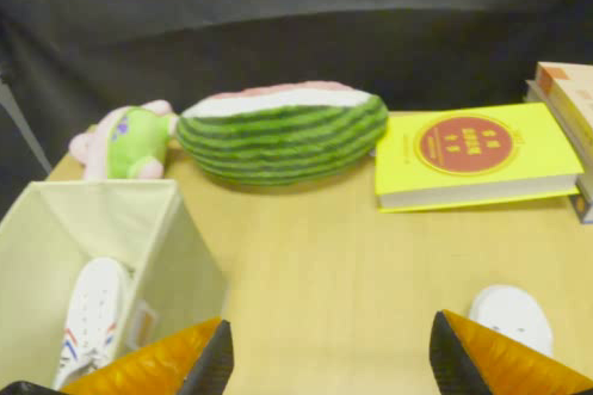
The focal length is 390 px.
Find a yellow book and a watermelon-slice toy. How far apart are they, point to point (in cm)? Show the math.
Yellow book: at (475, 158), depth ≈ 47.8 cm
Watermelon-slice toy: at (280, 134), depth ≈ 45.9 cm
Difference in the image plane ≈ 25.1 cm
Depth difference = 47.8 - 45.9 = 1.9 cm
Total distance = sqrt(difference in the image plane^2 + depth difference^2) = sqrt(25.1^2 + 1.9^2) = 25.2 cm
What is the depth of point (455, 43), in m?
0.648
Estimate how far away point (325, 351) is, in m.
0.328
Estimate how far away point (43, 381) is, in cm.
26.0
